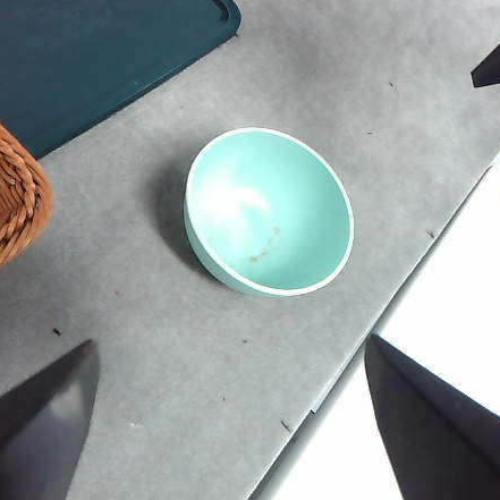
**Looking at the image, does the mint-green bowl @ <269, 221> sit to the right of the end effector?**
Yep

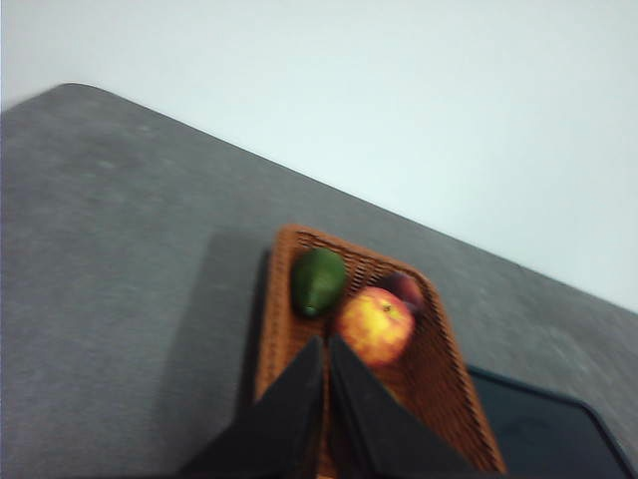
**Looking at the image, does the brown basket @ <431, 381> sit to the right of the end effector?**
Yep

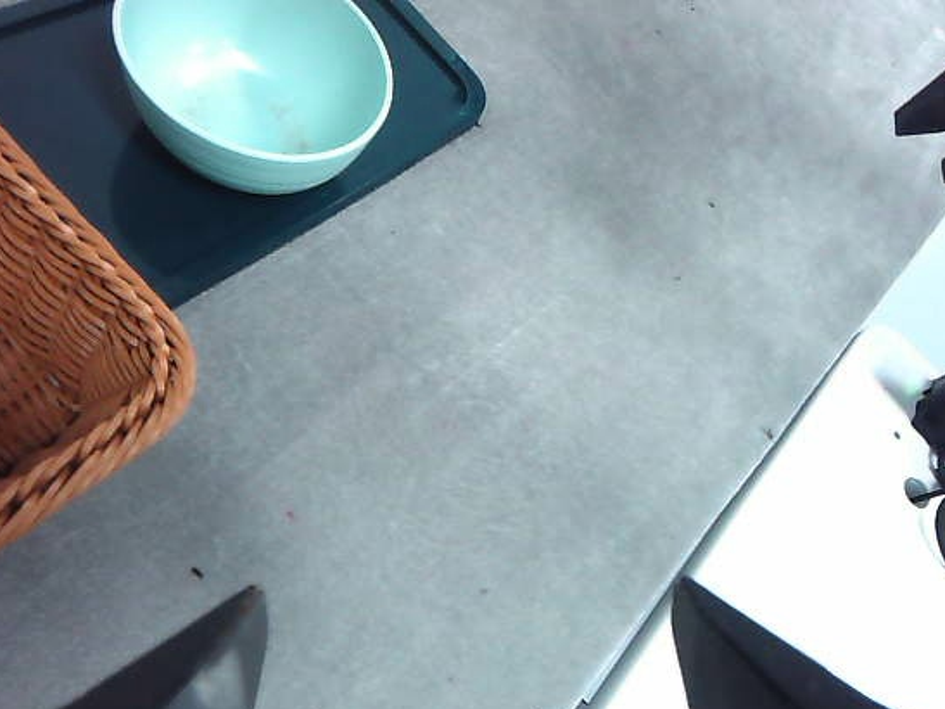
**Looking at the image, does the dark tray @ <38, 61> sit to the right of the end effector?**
Nope

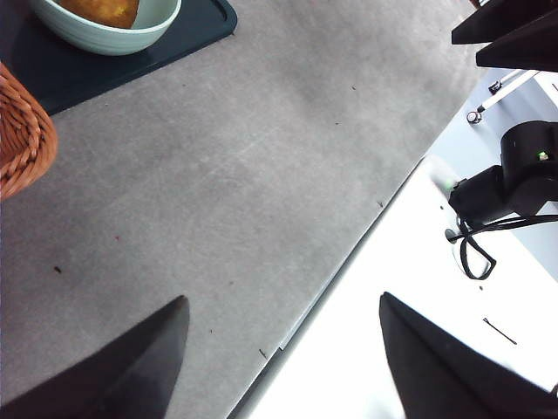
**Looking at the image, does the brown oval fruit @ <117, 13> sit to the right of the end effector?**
Nope

